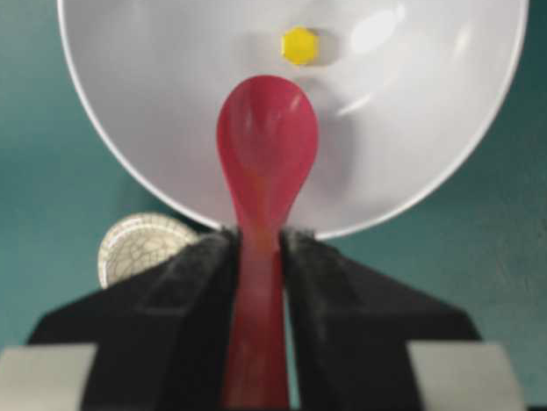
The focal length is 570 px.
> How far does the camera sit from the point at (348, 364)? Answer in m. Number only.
0.077
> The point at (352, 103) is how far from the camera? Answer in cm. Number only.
22.7
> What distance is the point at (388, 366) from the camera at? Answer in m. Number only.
0.077
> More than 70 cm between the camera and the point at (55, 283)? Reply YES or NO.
NO.
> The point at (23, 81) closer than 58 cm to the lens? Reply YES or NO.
YES.
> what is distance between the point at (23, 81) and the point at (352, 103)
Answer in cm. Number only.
15.8
